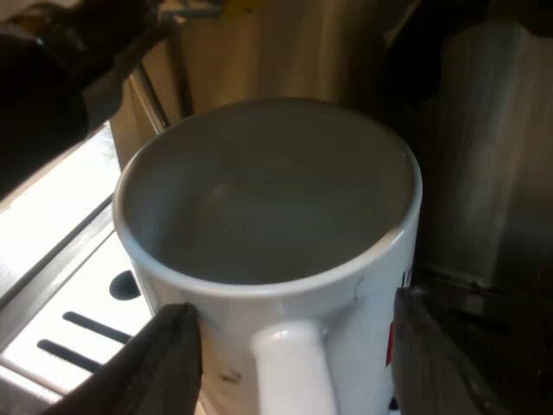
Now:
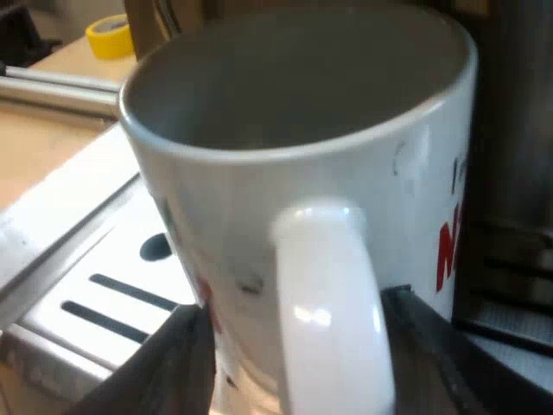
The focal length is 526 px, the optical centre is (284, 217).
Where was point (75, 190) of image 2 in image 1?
[42, 218]
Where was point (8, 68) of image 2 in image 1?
out of view
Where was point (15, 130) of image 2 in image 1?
out of view
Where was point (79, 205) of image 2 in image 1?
[46, 235]
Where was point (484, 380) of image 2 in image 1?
on the gripper
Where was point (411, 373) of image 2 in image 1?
out of view
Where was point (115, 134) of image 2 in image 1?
[78, 157]
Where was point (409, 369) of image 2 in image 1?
out of view
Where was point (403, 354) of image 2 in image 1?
out of view
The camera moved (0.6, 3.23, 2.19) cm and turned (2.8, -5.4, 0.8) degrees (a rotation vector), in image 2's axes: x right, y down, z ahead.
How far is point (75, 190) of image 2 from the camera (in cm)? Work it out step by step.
Match in image 1: (42, 218)
Lens distortion: small
Without the rotation = (42, 218) rotated by (-2.8, 5.4, -0.8) degrees = (100, 246)
Disparity in y = 246 - 190 = 56 px
Pixels from centre = 246 - 217 = 29 px
Depth = (focal length · move down - pixels from centre · move ahead) / disparity = (526 · 3.23 - 29 · 2.19) / 56 = (1698.98 - 63.51) / 56 = 1635.47 / 56 = 29.2 cm
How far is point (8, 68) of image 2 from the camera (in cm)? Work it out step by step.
Match in image 1: out of view, so can't triangulate
Estimated depth ≈ 51.9 cm
